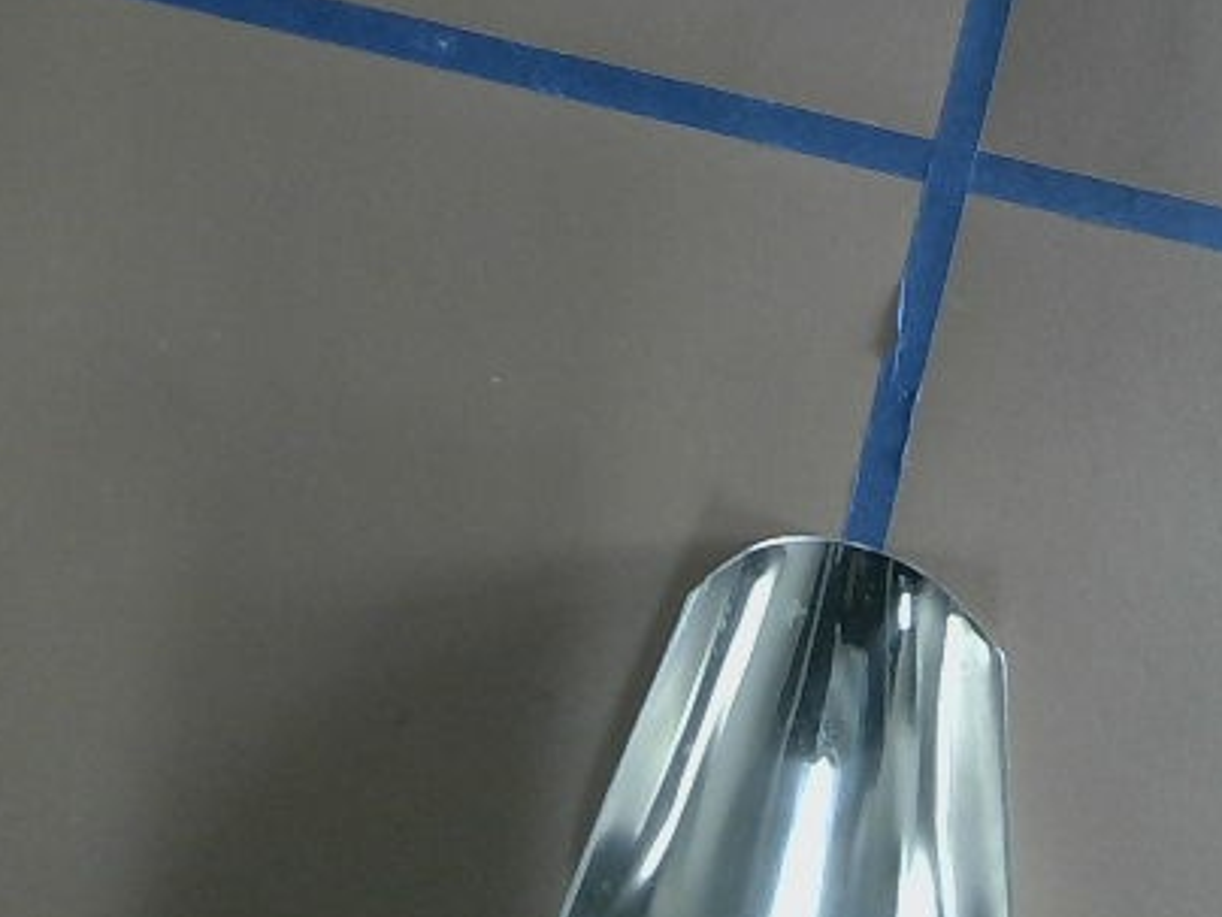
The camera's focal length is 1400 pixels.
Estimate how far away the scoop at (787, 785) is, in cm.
31.0
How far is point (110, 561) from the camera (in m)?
0.312
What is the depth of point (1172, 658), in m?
0.323
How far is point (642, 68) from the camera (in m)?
0.318
